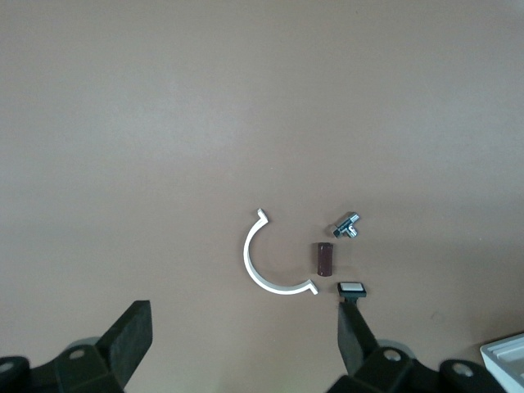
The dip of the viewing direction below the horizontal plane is 82 degrees.
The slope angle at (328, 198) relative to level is 0 degrees.
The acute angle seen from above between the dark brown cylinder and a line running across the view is 89 degrees.
